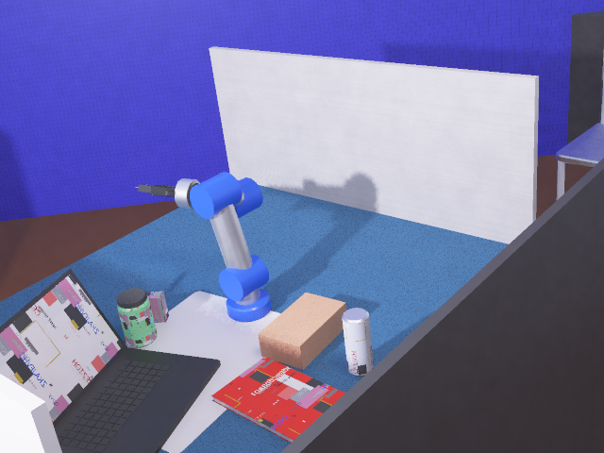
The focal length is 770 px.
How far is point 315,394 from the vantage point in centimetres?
149.7

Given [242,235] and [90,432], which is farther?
[242,235]

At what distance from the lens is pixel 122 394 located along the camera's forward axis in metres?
1.564

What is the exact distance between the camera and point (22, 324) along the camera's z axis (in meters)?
1.522

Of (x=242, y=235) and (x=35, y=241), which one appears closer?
(x=242, y=235)

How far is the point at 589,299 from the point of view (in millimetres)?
1651

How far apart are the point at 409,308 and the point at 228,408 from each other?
48.8 centimetres

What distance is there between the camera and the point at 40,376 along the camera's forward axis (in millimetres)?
1513

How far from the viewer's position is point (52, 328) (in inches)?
62.02

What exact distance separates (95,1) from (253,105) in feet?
5.789

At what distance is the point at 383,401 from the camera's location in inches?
41.58

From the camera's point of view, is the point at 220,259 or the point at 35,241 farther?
the point at 35,241

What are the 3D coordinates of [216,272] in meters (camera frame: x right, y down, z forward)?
(-0.222, 0.119, 2.008)

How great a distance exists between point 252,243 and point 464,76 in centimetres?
72.1

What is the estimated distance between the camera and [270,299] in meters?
1.813

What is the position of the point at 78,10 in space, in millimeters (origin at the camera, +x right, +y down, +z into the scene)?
(-1082, -1045, 3750)

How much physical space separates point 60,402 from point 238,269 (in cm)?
46.8
